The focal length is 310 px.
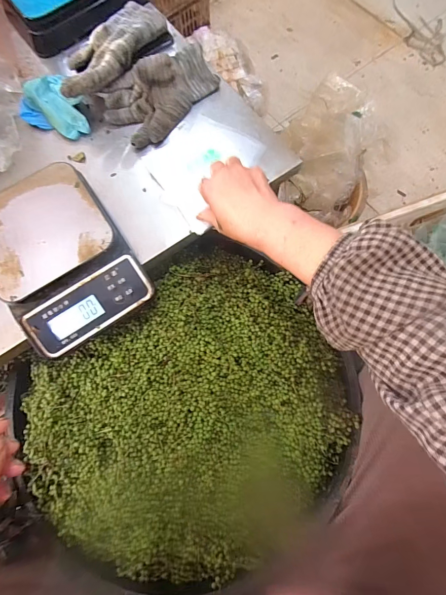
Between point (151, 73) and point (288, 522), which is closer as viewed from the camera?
point (288, 522)

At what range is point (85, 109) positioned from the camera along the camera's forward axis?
19.23 inches

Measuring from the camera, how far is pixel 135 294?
372 millimetres

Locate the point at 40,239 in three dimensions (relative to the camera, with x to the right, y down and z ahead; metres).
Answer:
(-0.214, -0.068, 0.357)

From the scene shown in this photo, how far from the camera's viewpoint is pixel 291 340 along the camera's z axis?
389mm

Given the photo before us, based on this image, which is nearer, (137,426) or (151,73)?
(137,426)

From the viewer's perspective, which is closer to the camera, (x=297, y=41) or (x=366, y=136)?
(x=366, y=136)

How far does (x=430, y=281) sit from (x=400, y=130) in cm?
107.4

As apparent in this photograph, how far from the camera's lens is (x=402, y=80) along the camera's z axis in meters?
1.082

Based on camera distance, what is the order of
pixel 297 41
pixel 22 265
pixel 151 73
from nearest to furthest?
pixel 22 265
pixel 151 73
pixel 297 41

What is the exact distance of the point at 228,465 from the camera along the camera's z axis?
14.10 inches

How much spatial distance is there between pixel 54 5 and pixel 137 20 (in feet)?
0.502

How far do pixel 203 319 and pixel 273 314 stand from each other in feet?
0.305

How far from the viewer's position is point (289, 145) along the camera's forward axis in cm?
77.8

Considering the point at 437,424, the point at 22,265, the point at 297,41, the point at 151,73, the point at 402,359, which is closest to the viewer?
the point at 437,424

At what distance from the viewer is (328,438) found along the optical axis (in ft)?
1.202

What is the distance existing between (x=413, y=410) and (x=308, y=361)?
0.183 meters

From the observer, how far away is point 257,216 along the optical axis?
29.8 centimetres

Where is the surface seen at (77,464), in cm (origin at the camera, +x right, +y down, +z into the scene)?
(-17.1, 19.7, 35.9)

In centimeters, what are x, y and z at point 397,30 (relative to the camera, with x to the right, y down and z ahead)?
(66.8, -102.1, 116.7)

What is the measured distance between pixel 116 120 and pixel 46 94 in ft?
0.343

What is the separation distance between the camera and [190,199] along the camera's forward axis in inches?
16.34

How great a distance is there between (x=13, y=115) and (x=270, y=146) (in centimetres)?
38.6
